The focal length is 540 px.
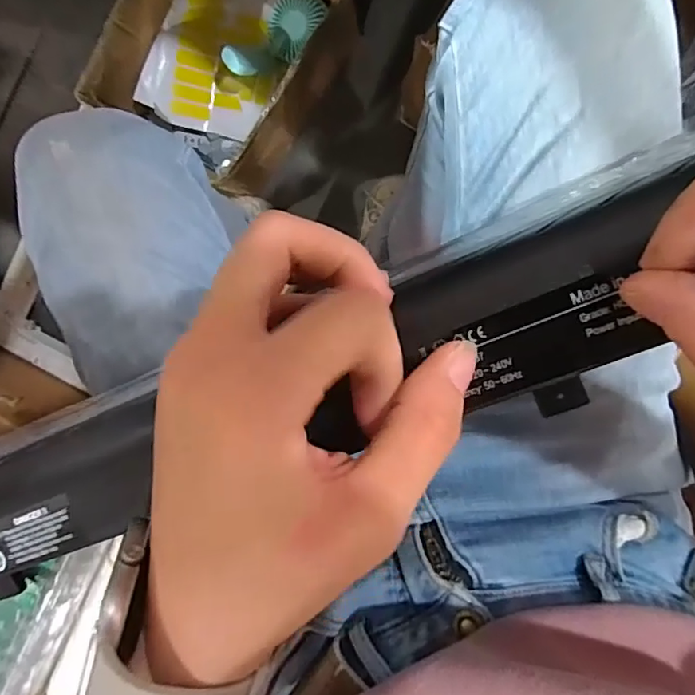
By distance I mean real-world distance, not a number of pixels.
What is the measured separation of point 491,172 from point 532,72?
2.29 inches

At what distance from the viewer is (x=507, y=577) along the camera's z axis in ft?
1.011

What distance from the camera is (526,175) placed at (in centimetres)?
30.8

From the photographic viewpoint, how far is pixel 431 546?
314 millimetres

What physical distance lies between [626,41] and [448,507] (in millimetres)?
278

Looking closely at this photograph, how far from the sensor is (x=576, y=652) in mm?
269

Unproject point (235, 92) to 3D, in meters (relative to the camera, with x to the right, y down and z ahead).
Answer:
(-0.178, -0.409, 0.839)

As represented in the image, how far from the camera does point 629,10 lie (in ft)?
0.907

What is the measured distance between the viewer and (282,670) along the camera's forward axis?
1.114 feet

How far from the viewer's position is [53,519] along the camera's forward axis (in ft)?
0.732

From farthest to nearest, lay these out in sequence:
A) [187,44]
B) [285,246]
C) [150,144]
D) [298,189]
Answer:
[298,189]
[187,44]
[150,144]
[285,246]

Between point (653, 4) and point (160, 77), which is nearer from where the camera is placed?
point (653, 4)

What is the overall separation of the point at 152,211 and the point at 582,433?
308 millimetres

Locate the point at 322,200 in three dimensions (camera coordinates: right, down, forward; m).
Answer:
(-0.042, -0.251, 0.906)

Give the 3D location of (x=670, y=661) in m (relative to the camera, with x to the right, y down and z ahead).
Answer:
(0.156, 0.150, 0.275)

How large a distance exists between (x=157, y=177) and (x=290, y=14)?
0.560m

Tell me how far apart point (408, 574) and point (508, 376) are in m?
0.179

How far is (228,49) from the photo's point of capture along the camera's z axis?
0.740 metres

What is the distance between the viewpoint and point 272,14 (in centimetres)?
79.0

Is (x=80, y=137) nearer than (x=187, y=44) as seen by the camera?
Yes

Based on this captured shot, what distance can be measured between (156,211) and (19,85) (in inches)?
30.52

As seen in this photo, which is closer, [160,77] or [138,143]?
[138,143]

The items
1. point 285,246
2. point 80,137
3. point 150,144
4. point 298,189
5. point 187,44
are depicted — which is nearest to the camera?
point 285,246
